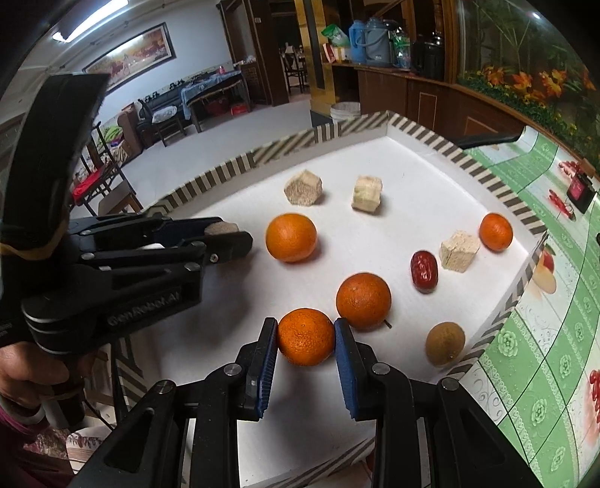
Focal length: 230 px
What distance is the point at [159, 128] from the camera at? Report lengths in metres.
roughly 2.652 meters
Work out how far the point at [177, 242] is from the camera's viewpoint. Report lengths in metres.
roughly 0.147 meters
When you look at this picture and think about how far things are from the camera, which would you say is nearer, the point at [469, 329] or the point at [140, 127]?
the point at [469, 329]
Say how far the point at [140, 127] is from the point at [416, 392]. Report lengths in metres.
roughly 4.613 meters
